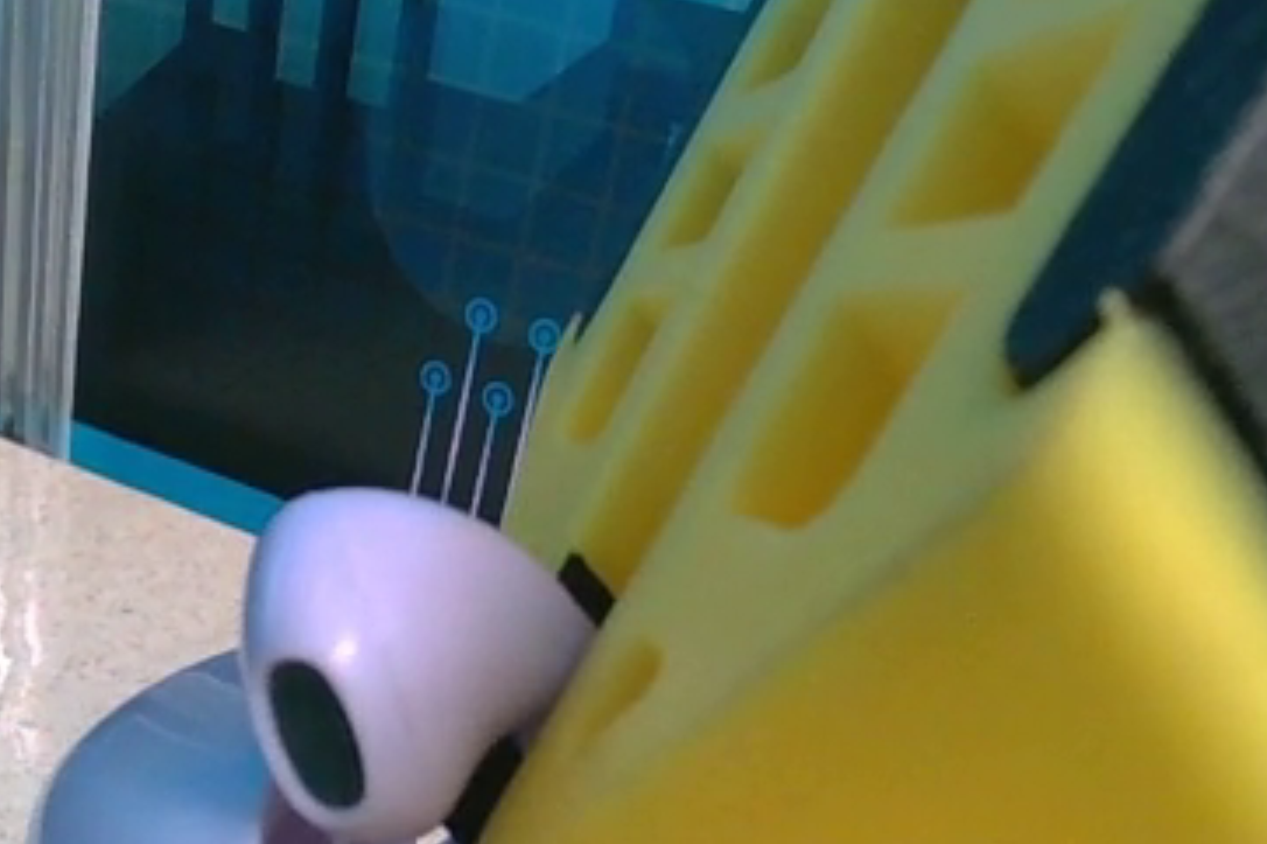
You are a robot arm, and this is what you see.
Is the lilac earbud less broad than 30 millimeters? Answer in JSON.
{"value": true}
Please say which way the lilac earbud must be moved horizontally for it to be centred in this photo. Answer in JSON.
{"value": "right"}
